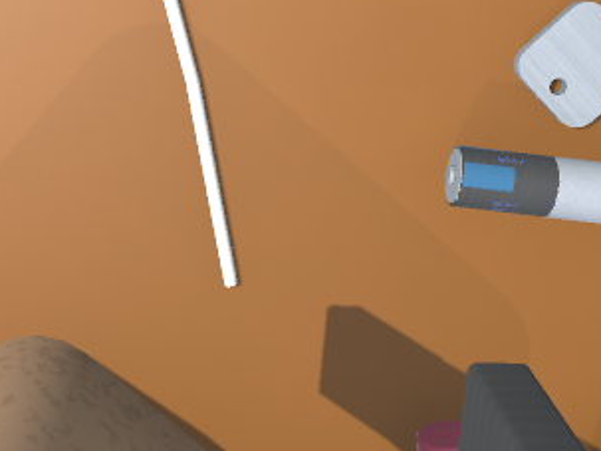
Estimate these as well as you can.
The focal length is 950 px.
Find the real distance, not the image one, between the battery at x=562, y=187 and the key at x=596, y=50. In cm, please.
3.3
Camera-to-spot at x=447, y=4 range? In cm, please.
22.5
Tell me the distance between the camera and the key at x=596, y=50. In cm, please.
22.8
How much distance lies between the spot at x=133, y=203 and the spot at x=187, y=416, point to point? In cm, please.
5.9
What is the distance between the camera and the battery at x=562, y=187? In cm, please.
22.5
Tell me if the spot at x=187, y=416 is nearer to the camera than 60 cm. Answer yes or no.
Yes
